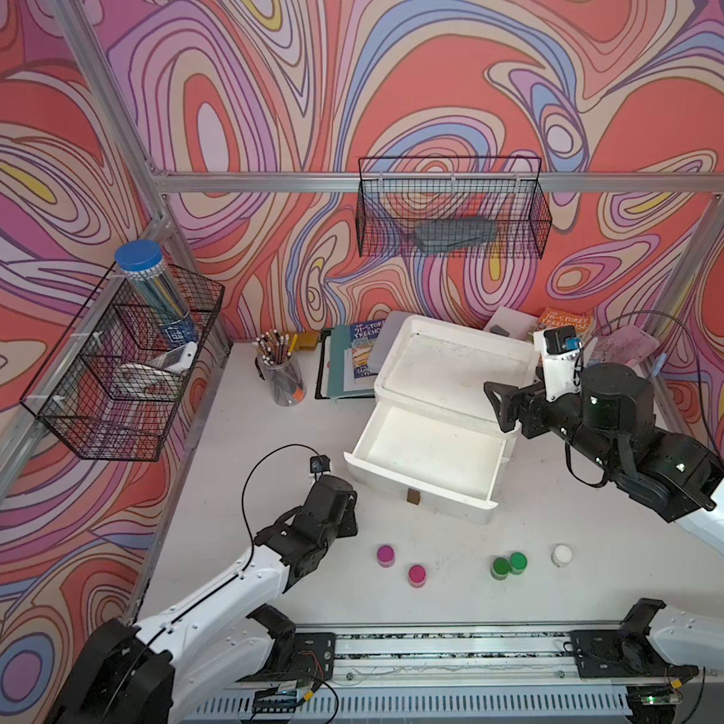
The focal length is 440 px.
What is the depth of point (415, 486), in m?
0.72
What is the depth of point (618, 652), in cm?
74.1
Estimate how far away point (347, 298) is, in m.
1.17
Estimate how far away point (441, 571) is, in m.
0.84
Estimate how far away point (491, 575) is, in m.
0.83
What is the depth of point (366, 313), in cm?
119.8
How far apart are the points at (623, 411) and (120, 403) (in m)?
0.79
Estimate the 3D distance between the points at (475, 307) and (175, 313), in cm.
72.0
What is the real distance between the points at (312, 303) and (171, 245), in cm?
34.4
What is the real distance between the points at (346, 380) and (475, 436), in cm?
44.7
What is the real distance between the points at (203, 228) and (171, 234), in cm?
6.9
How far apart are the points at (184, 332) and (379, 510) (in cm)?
52.0
